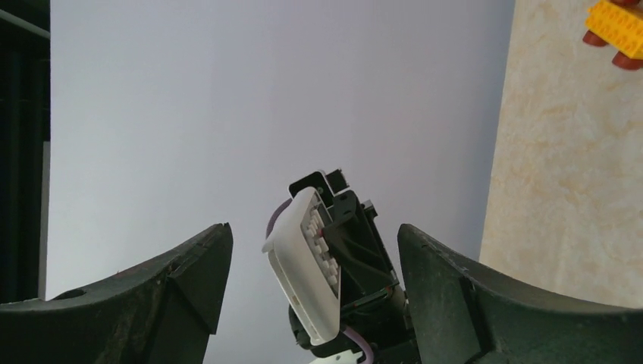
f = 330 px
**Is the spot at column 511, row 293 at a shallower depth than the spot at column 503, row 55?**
Yes.

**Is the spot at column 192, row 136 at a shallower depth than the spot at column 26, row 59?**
Yes.

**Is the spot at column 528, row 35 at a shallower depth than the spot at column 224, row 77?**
Yes.

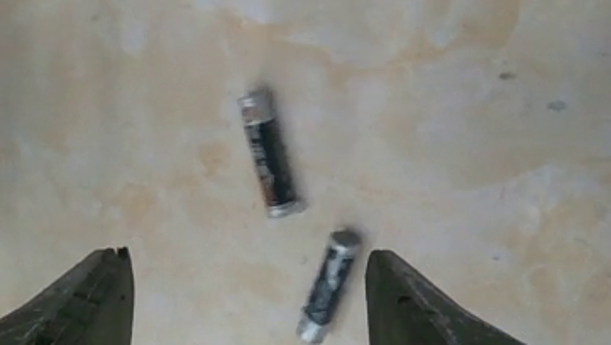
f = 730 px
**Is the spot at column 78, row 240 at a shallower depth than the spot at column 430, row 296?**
No.

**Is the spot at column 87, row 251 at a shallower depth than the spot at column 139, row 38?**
No.

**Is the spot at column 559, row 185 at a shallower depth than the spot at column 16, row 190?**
Yes.

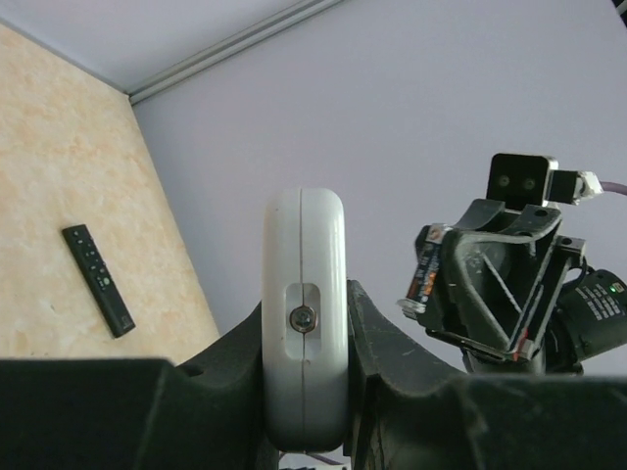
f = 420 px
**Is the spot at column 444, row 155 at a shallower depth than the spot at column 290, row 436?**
No.

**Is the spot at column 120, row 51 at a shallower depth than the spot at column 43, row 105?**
No.

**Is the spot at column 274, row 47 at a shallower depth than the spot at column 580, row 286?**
No.

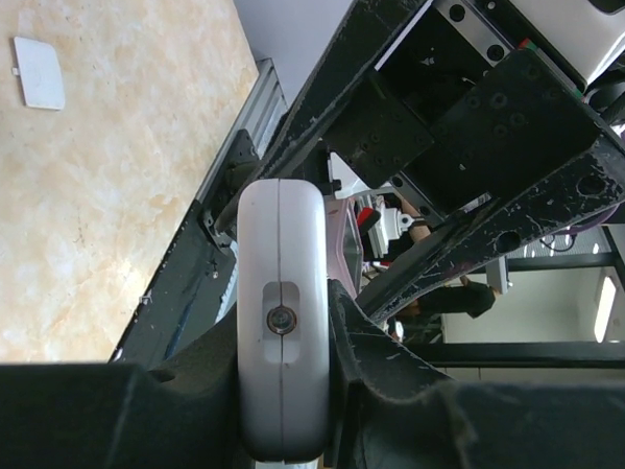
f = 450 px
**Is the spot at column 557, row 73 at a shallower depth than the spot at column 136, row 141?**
Yes.

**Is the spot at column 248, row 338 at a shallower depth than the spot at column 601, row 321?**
Yes.

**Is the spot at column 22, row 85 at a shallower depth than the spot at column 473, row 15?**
No.

